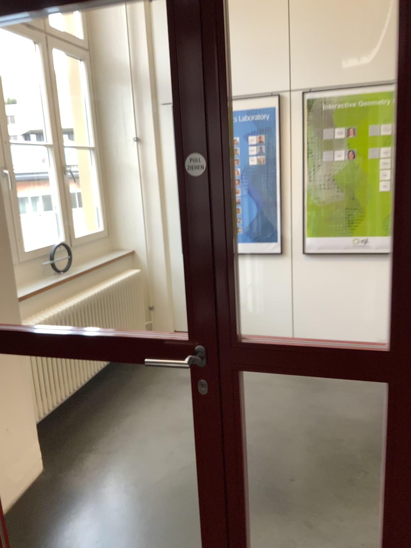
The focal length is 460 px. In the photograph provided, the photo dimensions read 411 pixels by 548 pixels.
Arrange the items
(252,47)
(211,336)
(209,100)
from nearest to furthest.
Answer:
(209,100) < (211,336) < (252,47)

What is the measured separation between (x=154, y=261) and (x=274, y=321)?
1242 millimetres

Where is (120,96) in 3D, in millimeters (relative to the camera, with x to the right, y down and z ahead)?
(-749, -1518, 4062)

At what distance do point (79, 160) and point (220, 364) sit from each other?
3370mm

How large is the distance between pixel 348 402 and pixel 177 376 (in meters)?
1.31

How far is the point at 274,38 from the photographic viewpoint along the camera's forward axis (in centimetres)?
360

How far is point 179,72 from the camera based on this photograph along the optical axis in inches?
47.8

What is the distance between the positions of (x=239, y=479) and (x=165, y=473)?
1.10m

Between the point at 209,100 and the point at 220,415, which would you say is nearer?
the point at 209,100

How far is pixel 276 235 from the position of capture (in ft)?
13.0

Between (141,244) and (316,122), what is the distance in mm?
1882

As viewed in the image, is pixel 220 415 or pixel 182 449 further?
pixel 182 449

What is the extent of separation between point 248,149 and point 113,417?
7.72 ft

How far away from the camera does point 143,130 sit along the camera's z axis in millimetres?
4059

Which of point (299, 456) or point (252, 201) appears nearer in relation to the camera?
point (299, 456)

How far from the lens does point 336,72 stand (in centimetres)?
352

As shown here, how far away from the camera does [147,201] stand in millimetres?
4203

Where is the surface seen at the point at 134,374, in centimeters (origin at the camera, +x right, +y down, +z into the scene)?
(-57, 86, 372)

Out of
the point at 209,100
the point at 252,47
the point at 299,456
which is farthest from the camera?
the point at 252,47

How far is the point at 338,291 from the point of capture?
3.89 meters

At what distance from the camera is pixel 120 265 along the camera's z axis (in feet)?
13.7

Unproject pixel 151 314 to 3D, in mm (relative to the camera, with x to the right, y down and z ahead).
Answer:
(-503, 447, 4395)

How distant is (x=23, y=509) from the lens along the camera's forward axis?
227 centimetres
